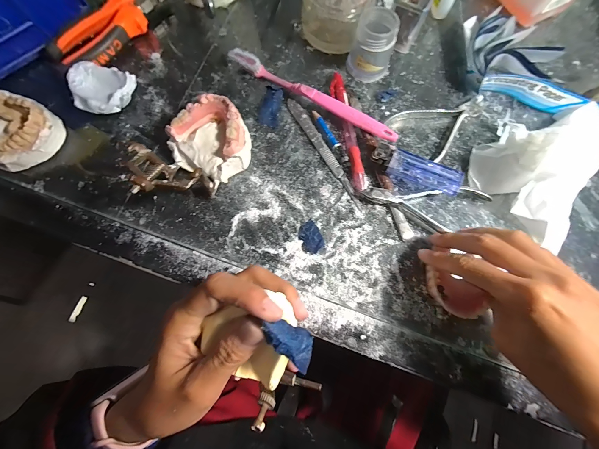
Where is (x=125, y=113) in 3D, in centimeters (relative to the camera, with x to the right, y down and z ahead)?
(-18.5, -11.8, 28.3)

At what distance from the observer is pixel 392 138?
25.4 centimetres

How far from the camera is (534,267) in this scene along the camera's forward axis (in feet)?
0.553

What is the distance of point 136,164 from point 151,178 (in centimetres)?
2.6

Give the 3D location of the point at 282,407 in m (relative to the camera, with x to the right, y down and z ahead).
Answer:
(-0.020, 0.219, 0.320)

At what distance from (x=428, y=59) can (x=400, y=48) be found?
0.034 m

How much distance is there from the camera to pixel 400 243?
245 mm

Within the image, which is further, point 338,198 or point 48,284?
point 48,284

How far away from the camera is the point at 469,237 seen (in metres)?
0.202

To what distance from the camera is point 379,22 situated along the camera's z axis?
0.268 meters

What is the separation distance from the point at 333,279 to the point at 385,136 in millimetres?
145

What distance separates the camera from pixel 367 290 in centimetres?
23.4

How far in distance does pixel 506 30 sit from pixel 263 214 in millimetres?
326

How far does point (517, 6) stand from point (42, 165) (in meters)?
0.539

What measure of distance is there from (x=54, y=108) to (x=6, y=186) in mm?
980

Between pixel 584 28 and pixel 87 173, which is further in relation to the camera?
pixel 584 28

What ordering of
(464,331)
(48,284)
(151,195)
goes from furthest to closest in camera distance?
(48,284) > (151,195) > (464,331)

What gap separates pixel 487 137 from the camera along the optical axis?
274mm

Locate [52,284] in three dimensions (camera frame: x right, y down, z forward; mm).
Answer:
(-991, 241, 1072)

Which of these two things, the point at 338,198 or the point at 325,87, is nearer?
the point at 338,198

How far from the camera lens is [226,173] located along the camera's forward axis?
252mm

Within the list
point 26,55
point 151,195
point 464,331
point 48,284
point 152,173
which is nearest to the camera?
point 152,173

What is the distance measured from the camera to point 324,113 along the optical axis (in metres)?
0.281
